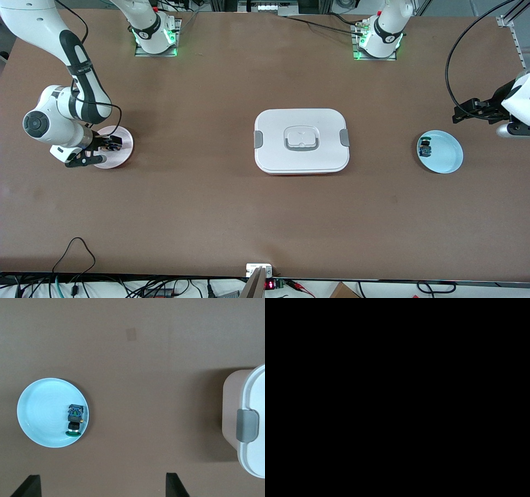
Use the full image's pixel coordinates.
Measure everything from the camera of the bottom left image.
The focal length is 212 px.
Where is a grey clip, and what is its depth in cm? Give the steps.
Position in the image: (247, 425)
Opposite edges: (247, 409), (247, 443)
Apparent size = 443 - 409 = 34 px
Real size ≈ 6.6 cm
Distance = focal length * real size / apparent size = 212 * 6.6 / 34 = 41.2 cm
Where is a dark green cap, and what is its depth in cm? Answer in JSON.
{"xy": [73, 433], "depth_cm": 54.0}
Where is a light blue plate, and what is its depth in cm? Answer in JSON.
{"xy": [43, 411], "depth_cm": 55.6}
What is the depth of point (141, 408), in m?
0.555
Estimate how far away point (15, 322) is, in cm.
51.8
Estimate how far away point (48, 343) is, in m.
0.527
